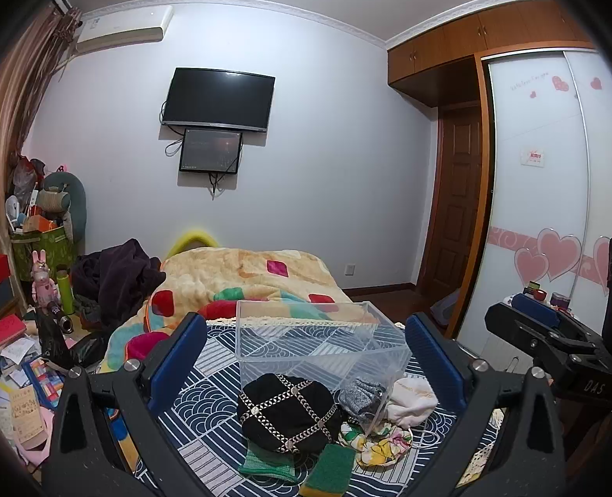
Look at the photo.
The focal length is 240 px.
range to the black hat at column 286, row 413 - 8 inches
straight-line distance the white pouch at column 411, row 401 to the black hat at column 286, row 413 - 6 inches
the spot at pixel column 223, row 368 ↔ the spot at pixel column 331, row 402 distance - 7 inches
estimated depth of the white pouch at column 411, row 401 - 9 inches
the spot at pixel column 331, row 402 compared to the spot at pixel column 411, row 135, nearer - the spot at pixel column 331, row 402
real distance the spot at pixel column 386, row 430 to the spot at pixel column 498, row 207 - 54 inches
depth reading for the spot at pixel column 380, row 194 - 79 inches
the spot at pixel column 223, row 368 vs the spot at pixel column 386, row 430 farther - the spot at pixel column 223, row 368
